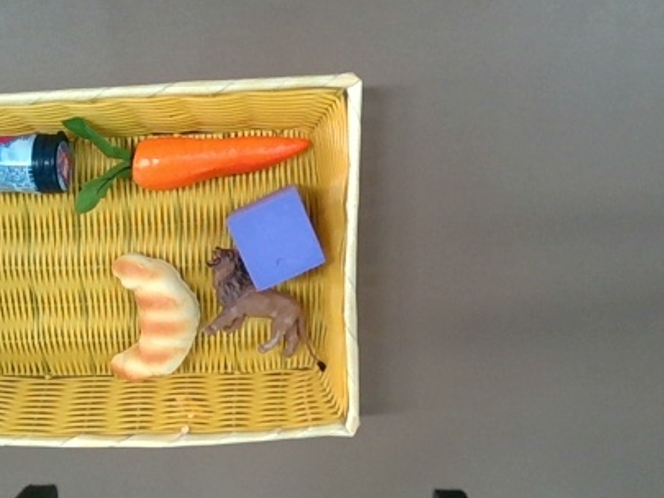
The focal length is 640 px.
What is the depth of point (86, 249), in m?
0.56
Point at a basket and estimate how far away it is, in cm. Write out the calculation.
Position in the image: (7, 310)
Endpoints: (98, 91), (118, 444)
Size in the image = √((118 − 98)² + (444 − 91)²) = 354 px
True size ≈ 28.9 cm
Distance = focal length × true size ÷ size in the image = 640 × 28.9 ÷ 354 = 52.2 cm
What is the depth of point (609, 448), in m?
0.60
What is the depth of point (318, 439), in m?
0.61
